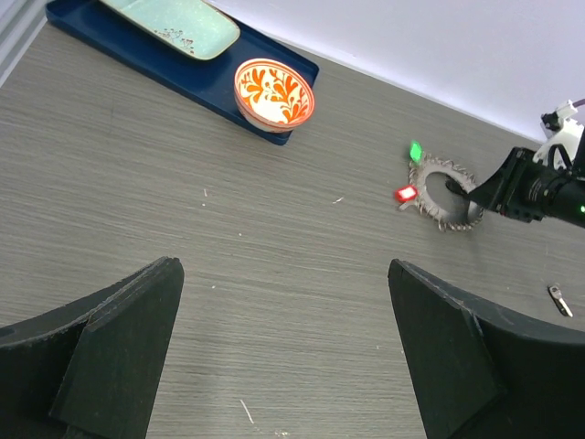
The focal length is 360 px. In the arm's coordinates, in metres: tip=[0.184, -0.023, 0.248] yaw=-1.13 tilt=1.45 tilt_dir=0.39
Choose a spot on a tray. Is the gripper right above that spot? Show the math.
Tray: pixel (204, 81)
Where the gripper would land: (195, 366)
Gap right in the picture ~ -0.041 m, ignoring height (the point only appears right of the landing spot because of the viewpoint)
Gap up in the picture ~ 0.383 m
Picture right, in the arm's axes = (cos(yaw), sin(yaw)) = (cos(-1.13), sin(-1.13)) = (0.427, -0.904)
Picture up, in the arm's axes = (-sin(yaw), cos(yaw)) = (0.904, 0.427)
Move = gap right * picture right + gap up * picture up = -0.041 * (0.427, -0.904) + 0.383 * (0.904, 0.427) = (0.329, 0.201) m
New position = tip + move = (0.184, -0.023) + (0.329, 0.201) = (0.513, 0.178) m
Length of the move = sqrt(0.329**2 + 0.201**2) = 0.386 m
Lined up (within 0.02 m)? 0.386 >= 0.02, so no
